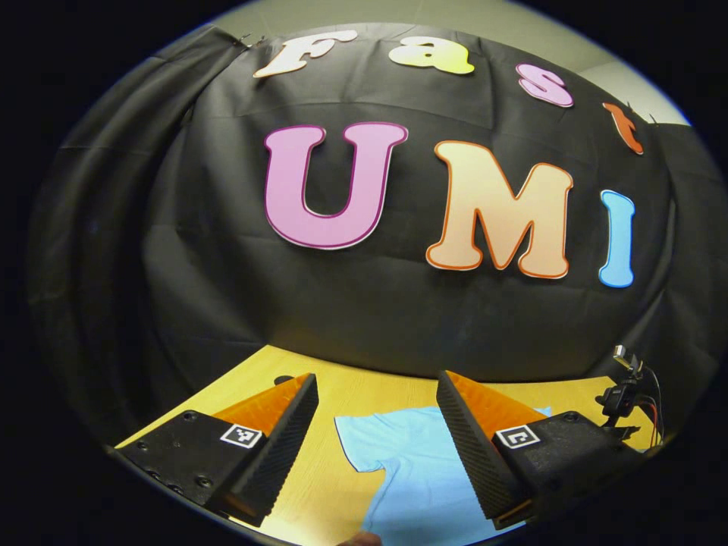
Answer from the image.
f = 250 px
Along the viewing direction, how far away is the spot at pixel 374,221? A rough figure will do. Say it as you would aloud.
Forty-five centimetres
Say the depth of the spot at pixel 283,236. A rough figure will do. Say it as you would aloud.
Forty-nine centimetres
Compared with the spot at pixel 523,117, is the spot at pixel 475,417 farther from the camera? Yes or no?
No
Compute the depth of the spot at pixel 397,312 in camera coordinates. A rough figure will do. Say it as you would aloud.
Forty-nine centimetres
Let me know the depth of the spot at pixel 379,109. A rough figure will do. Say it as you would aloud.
Forty-two centimetres
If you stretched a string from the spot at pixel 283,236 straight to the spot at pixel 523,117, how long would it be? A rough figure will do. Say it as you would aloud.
Sixty-six centimetres
